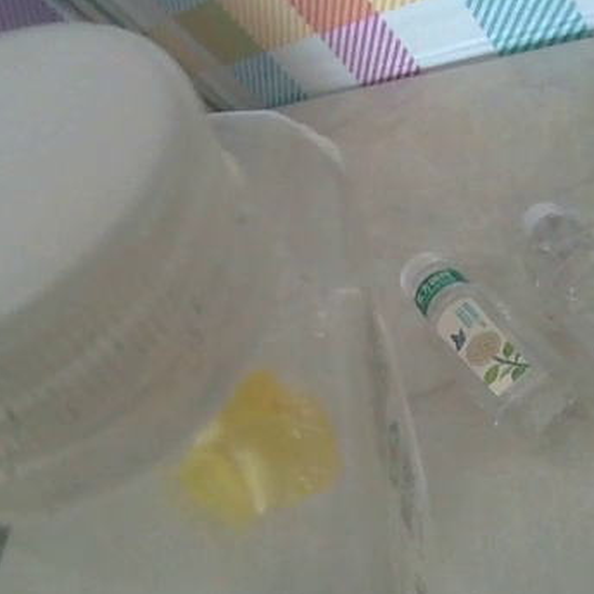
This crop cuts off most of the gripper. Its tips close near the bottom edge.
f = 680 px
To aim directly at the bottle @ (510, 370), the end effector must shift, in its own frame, down.
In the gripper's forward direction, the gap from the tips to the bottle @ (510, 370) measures 27.7 centimetres.
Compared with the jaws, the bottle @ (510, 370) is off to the right.
